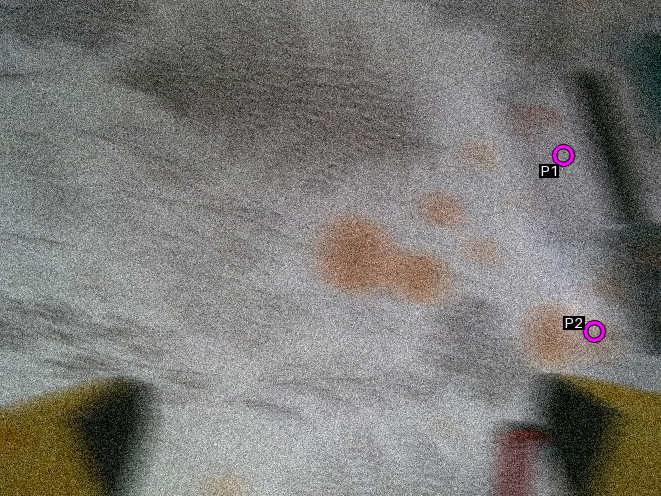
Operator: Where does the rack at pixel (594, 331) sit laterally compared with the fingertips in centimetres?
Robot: right 17.3 cm
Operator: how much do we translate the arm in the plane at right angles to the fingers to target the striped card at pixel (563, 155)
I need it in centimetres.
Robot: right 13.0 cm, then up 2.0 cm
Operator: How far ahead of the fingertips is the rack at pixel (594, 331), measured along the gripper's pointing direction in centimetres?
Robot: 14.8 cm
